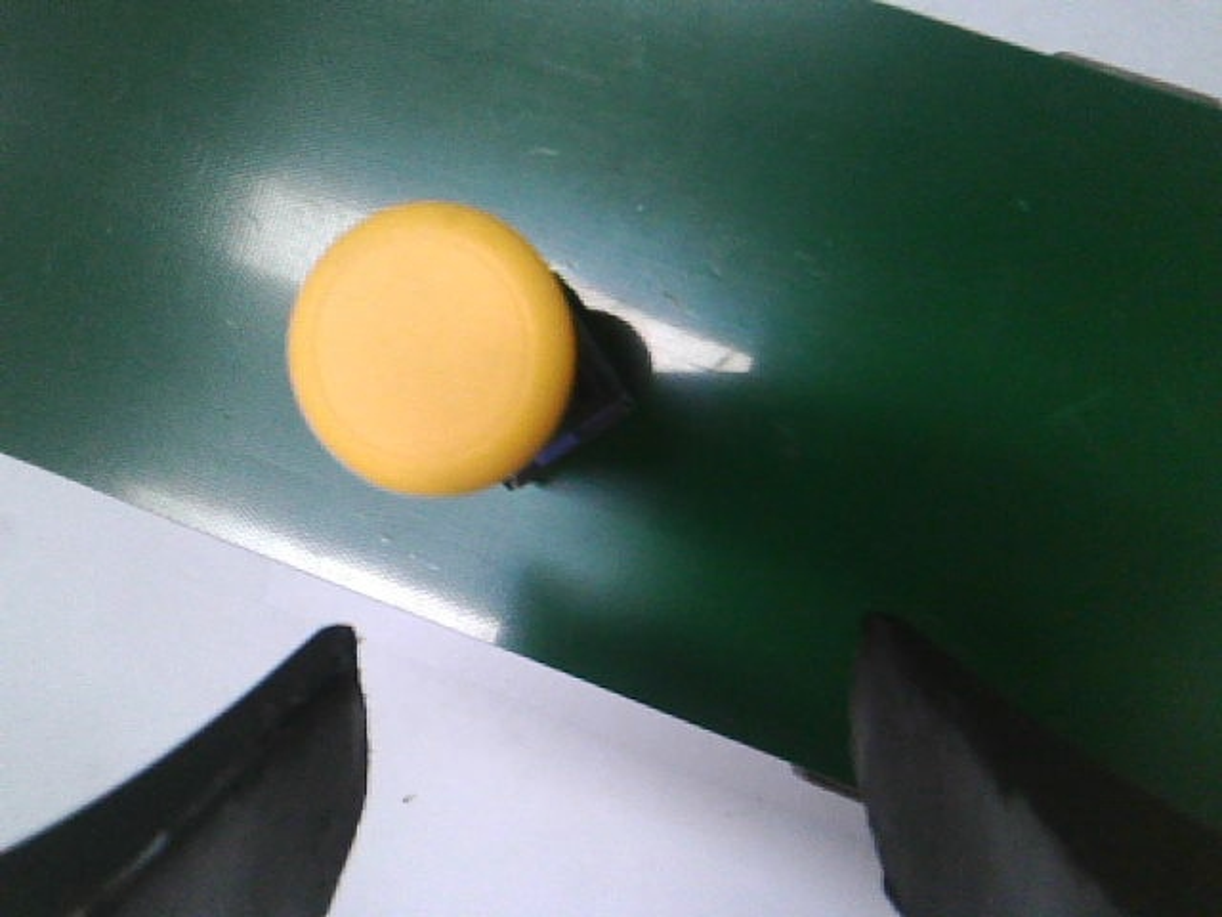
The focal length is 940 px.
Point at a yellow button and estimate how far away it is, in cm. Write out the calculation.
Position in the image: (430, 325)
Edge pixels: (432, 203), (432, 493)
Size in the image = 493 - 203 = 290 px
Actual size ≈ 3.5 cm
Depth = focal length · actual size / size in the image = 940 · 3.5 / 290 = 11.3 cm
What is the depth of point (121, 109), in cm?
20.2
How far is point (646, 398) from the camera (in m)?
0.19
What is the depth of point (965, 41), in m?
0.18
